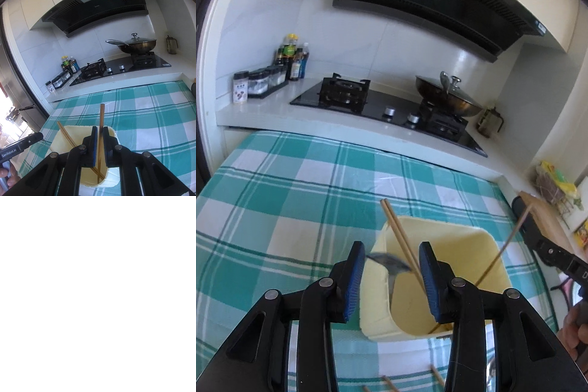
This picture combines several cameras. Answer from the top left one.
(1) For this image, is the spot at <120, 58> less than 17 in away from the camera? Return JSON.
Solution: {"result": false}
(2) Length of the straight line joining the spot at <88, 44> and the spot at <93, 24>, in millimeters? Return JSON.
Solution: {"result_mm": 255}
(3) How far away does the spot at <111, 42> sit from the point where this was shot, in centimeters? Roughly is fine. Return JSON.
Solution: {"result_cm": 40}
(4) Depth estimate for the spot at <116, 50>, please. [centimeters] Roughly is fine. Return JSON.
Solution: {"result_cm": 89}
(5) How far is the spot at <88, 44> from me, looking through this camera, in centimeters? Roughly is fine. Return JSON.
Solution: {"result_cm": 92}
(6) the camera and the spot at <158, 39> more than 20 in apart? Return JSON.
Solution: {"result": true}
